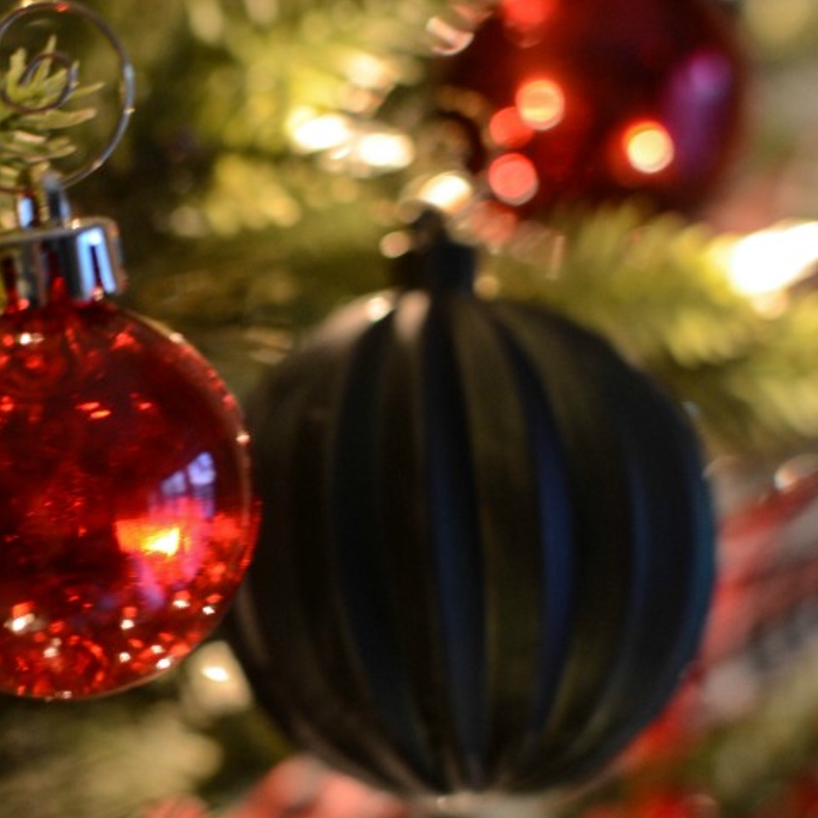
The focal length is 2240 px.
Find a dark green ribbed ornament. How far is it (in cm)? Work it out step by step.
Location: (468, 540)
Edge pixels: (427, 212), (499, 786)
Size in the image = sqrt((499 - 427)^2 + (786 - 212)^2) = 578 px
True size: about 9.8 cm
Depth = focal length * true size / size in the image = 2240 * 9.8 / 578 = 38.0 cm
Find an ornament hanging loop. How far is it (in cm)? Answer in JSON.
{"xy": [24, 79], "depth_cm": 32.6}
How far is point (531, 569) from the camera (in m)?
0.37
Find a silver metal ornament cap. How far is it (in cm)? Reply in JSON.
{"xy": [50, 255], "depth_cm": 32.6}
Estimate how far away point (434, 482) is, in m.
0.37
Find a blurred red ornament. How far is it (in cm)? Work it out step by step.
Location: (58, 487)
Edge pixels: (45, 227), (69, 695)
Size in the image = sqrt((69 - 45)^2 + (695 - 227)^2) = 469 px
True size: about 6.7 cm
Depth = focal length * true size / size in the image = 2240 * 6.7 / 469 = 32.0 cm
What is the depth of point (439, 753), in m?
0.39
